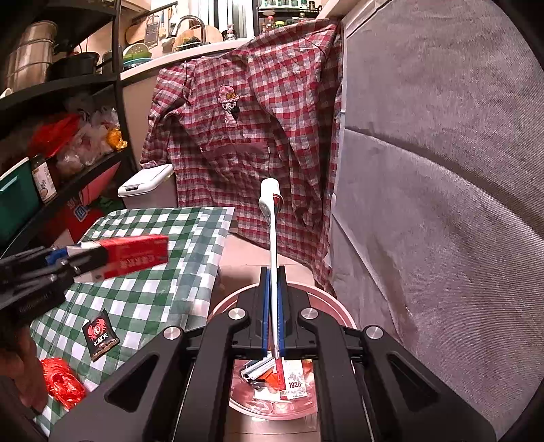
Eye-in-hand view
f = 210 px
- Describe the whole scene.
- A black gripper holds a slim white item over a pink basin containing a few small things. To the left is a table with a green and white checked cloth, where a dark hand holds a blurry pinkish object. A red plaid shirt hangs behind, shelves of kitchenware stand in the background, and grey fabric covers the right side.
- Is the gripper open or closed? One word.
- Closed
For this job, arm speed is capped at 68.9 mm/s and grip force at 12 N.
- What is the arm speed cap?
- 68.9 mm/s
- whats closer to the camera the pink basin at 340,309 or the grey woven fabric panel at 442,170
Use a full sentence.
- For the pink basin at 340,309 versus the grey woven fabric panel at 442,170, closer to the camera is the grey woven fabric panel.
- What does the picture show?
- A gripper with blue-lined fingers holds a thin white item above a pink basin, next to a table with a green checked cloth.
